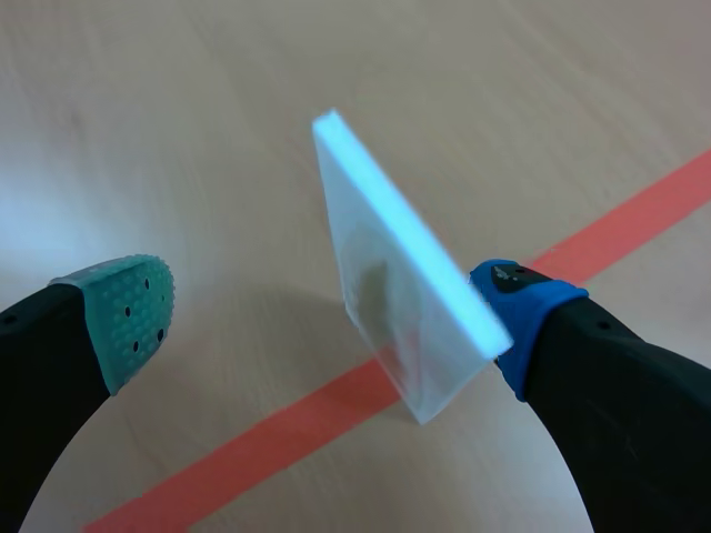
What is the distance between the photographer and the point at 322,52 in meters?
0.251

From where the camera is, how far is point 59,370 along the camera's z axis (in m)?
0.084

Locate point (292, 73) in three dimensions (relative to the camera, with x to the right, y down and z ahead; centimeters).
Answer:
(-4.0, -10.9, 24.7)

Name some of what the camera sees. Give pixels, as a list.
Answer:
- card [406,289]

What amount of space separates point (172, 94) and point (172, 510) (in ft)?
0.711

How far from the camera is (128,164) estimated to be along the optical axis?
236mm

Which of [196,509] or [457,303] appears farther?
[196,509]

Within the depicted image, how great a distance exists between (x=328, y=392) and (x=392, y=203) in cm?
11.4

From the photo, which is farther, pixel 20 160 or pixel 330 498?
pixel 20 160

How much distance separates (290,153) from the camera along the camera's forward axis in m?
0.224

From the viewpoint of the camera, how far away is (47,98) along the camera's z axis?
0.266 m

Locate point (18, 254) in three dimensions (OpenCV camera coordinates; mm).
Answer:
(-177, -5, 221)

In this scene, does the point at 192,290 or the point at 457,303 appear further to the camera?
the point at 192,290

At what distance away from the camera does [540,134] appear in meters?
0.210

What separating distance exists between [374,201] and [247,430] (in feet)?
0.424

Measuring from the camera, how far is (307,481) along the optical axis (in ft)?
0.533

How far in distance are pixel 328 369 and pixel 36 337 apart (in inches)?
4.47

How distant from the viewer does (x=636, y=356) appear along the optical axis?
0.070m
